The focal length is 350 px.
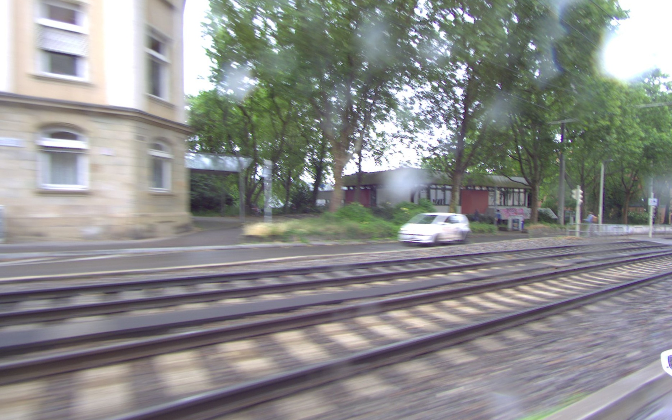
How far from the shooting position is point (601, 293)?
710 centimetres

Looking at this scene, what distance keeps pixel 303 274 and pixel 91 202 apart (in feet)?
31.2

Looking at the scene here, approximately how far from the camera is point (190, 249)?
12.5 m

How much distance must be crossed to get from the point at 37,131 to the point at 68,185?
1.94 m

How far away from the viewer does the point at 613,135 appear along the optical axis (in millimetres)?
30838

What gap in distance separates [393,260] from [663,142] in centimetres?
3469

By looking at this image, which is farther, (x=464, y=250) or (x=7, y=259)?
(x=464, y=250)

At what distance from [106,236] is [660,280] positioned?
17.3 metres

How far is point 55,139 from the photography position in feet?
41.3

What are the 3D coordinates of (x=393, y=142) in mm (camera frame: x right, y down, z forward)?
(5832, -6491, 35644)

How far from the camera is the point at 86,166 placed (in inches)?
506

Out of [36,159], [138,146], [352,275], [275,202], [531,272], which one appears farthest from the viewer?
[275,202]

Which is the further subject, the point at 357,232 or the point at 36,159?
the point at 357,232

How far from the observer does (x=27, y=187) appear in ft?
39.5

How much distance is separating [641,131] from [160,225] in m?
41.9

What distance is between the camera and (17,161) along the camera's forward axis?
11877 millimetres

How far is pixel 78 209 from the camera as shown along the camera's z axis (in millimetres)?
12783

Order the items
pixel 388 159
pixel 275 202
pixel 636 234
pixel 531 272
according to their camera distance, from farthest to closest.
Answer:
pixel 275 202
pixel 388 159
pixel 636 234
pixel 531 272

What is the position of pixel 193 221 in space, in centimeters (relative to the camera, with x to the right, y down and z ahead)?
(-799, 64, 1989)

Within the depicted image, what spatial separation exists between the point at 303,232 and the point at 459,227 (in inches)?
293

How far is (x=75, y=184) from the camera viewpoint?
13256 millimetres

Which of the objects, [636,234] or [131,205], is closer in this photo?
[131,205]

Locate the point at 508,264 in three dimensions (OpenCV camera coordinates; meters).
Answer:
(5.39, 1.63, 11.05)
